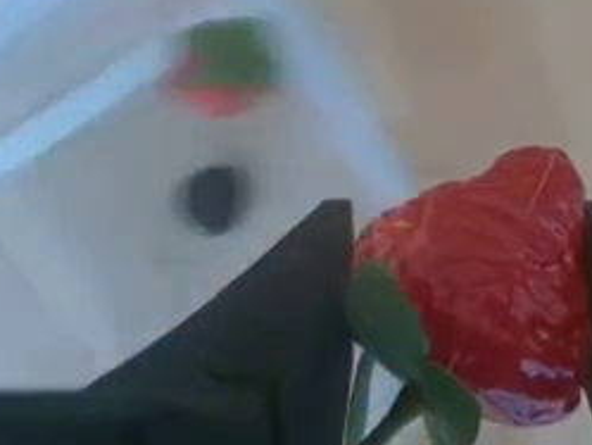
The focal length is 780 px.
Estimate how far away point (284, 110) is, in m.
0.28
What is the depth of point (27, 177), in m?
0.29
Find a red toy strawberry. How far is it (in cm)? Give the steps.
Position in the image: (219, 82)
Edges: (172, 67), (274, 67)
Size in pixels = 274 - 172 = 102 px
Actual size ≈ 3.7 cm
Distance from the camera = focal length × actual size / size in pixels = 780 × 3.7 / 102 = 28.3 cm
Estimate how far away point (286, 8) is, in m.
0.28
